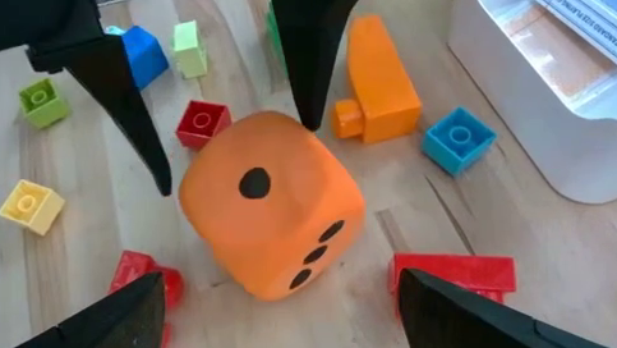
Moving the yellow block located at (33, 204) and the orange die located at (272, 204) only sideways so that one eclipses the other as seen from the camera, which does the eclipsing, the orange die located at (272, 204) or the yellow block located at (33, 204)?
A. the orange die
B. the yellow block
A
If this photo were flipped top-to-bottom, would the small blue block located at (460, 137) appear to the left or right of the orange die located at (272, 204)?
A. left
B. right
B
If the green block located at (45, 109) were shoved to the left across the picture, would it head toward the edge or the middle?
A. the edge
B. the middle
A
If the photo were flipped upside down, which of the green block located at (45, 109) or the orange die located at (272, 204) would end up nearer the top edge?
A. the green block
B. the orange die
B
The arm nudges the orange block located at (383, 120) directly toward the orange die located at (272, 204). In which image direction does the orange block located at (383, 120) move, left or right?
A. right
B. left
B
